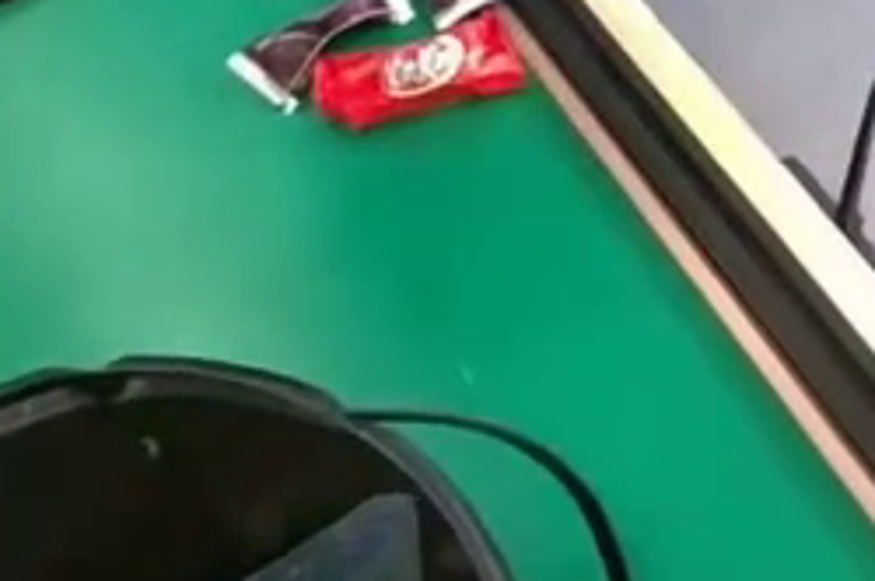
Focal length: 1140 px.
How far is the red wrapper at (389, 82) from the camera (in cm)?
43.3
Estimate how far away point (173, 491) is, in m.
0.268
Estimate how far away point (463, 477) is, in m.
0.364
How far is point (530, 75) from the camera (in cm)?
44.6
